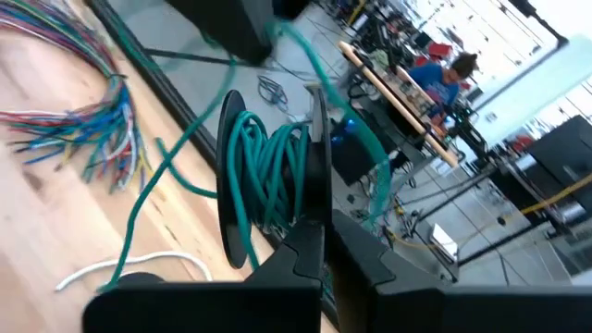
The surface at 277,263 is at a depth of 6 cm.
The camera is separated from the surface at 228,277 by 38 cm.
The surface at 326,238 and the surface at 228,277 sit about 34 cm from each other.
The camera's distance to the surface at 326,238 comes out to 9 cm.
The distance from the surface at 174,230 to the surface at 25,175 is 16 cm.
The surface at 25,175 sits 31 cm from the camera.
